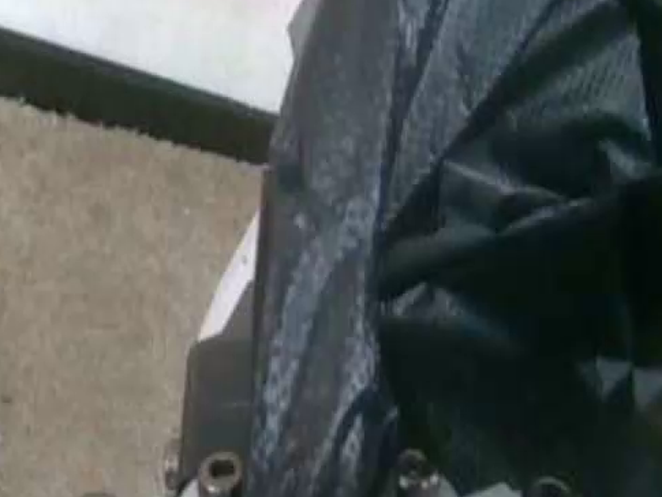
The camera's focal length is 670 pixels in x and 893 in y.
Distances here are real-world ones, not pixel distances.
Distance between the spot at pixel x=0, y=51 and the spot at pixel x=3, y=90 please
0.04 m
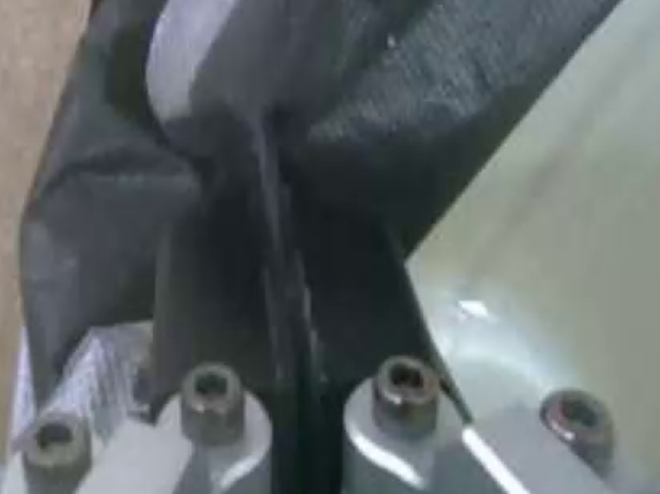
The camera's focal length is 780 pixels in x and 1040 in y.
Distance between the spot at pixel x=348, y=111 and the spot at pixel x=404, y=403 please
0.05 m
